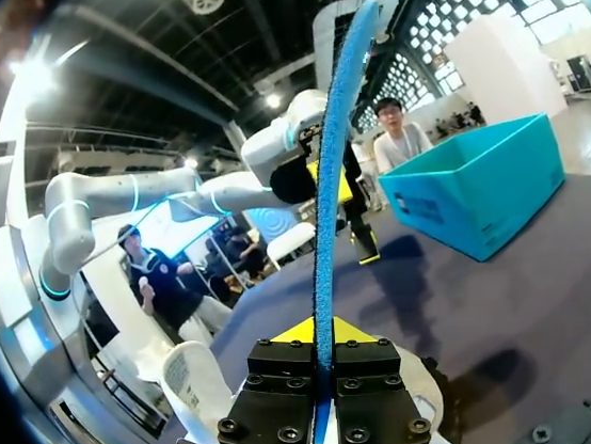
Prompt: Report the depth value at pixel column 436, row 178. Report lengths in m. Answer in a sentence.
Response: From the lens, pixel column 436, row 178 is about 0.26 m away.

Prompt: what depth is pixel column 181, row 332 at
Report lengths in m. Answer in a sentence.
Response: Measured from the camera, pixel column 181, row 332 is 1.43 m away.

Prompt: What is the direct line distance between pixel column 436, row 178 and pixel column 181, row 332? Report lengths in m. Answer in a sentence.
Response: The real-world distance between pixel column 436, row 178 and pixel column 181, row 332 is approximately 1.83 m.

Prompt: depth of pixel column 309, row 136
Report lengths in m. Answer in a sentence.
Response: Pixel column 309, row 136 appears at a camera distance of 0.21 m.

Prompt: Pixel column 516, row 203 is how far from the camera? Report lengths in m. Answer in a sentence.
Response: Pixel column 516, row 203 appears at a camera distance of 0.21 m.

Prompt: What's the depth of pixel column 400, row 116 in this frame? Report lengths in m. Answer in a sentence.
Response: Along the camera's viewing axis, pixel column 400, row 116 is 1.33 m out.

Prompt: What depth does the camera see pixel column 381, row 159 at? Report lengths in m. Answer in a sentence.
Response: Judging by eye, pixel column 381, row 159 is 1.52 m from the camera.

